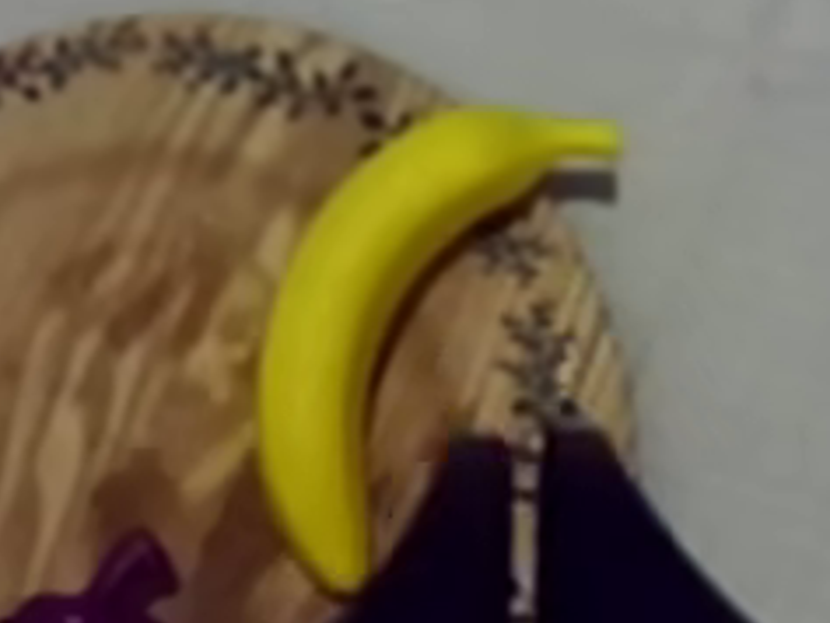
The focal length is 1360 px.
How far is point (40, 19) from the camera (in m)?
0.495
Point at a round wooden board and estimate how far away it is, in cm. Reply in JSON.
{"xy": [99, 176], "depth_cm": 45.9}
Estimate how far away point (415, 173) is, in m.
0.399
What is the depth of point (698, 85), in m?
0.445
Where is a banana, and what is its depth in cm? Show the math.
Position in the image: (467, 162)
Edges: (273, 509), (508, 111)
Size in pixels = √((508 − 273)² + (509 − 111)²) = 462 px
True size ≈ 13.7 cm
Distance = focal length × true size ÷ size in pixels = 1360 × 13.7 ÷ 462 = 40.3 cm
